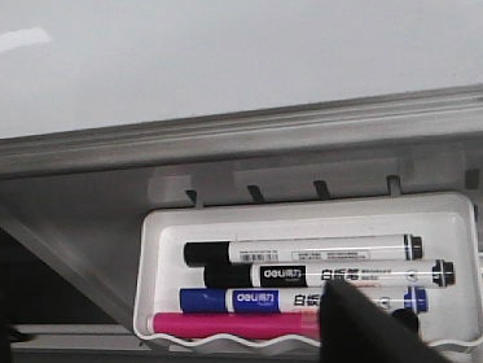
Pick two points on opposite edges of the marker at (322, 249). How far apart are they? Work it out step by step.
True size ≈ 14.3 cm
Opposite edges: (184, 254), (421, 246)
Apparent size = √((421 - 184)² + (254 - 246)²) = 237 px
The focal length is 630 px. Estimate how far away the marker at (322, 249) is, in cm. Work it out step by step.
Distance = focal length · true size / apparent size = 630 · 14.3 / 237 = 38.0 cm
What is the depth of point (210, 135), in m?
0.267
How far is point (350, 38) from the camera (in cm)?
23.9
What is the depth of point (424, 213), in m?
0.373
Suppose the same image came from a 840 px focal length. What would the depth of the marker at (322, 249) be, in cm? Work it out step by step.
Distance = focal length · true size / apparent size = 840 · 14.3 / 237 = 50.7 cm
